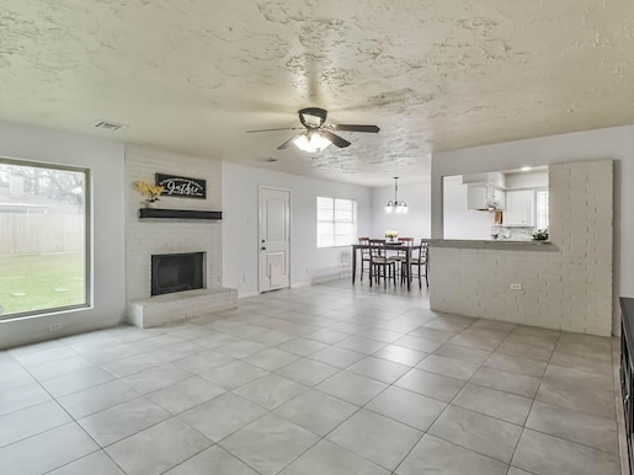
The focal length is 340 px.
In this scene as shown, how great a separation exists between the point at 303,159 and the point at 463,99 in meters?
3.00

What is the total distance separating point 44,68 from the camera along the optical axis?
2.35 meters

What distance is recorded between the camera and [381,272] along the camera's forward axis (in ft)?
30.0

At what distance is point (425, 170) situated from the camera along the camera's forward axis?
6.98 metres

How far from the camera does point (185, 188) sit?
5.27 metres

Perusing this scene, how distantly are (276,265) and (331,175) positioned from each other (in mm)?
2317

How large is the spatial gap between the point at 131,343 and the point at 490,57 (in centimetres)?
426

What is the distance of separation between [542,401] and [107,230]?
4901mm

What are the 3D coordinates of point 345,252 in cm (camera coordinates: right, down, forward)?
(71, 40, 913)

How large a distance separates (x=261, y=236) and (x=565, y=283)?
15.7 feet

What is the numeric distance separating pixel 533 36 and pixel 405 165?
4307mm

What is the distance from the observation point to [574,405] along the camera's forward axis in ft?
8.49

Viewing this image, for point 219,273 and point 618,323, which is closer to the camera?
point 618,323

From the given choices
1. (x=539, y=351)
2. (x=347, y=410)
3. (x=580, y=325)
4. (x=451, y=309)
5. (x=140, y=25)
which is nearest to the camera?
(x=140, y=25)

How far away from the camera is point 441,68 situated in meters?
2.53

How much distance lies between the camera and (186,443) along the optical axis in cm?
203

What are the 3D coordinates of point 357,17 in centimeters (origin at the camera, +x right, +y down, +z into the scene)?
(22, -120, 188)

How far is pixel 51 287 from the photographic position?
402 centimetres

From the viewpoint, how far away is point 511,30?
2048 mm

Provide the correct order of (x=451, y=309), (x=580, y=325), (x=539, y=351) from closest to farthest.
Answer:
(x=539, y=351) → (x=580, y=325) → (x=451, y=309)

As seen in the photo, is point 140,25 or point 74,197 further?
point 74,197

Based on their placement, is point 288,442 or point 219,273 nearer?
point 288,442

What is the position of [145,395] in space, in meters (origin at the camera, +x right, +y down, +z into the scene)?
(-1.31, 1.21, 2.59)
